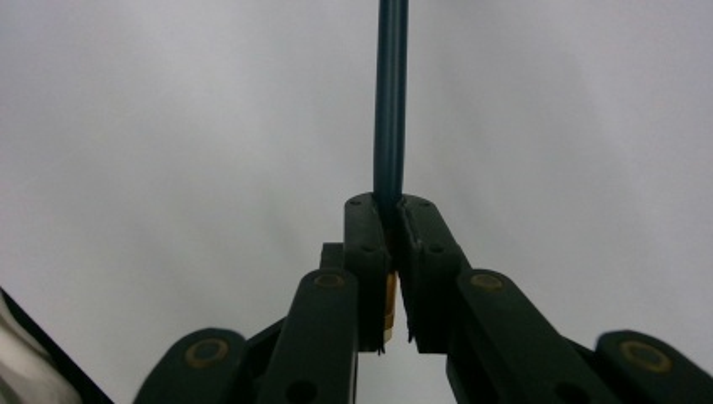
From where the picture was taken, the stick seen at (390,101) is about 8 cm away.
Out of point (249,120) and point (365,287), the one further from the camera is point (249,120).
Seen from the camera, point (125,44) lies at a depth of 15 cm.
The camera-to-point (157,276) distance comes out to 18 cm.
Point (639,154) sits 17 cm from the camera.
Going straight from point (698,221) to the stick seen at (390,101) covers 19 cm.
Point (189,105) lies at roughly 16 cm from the camera.
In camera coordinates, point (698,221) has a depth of 18 cm.
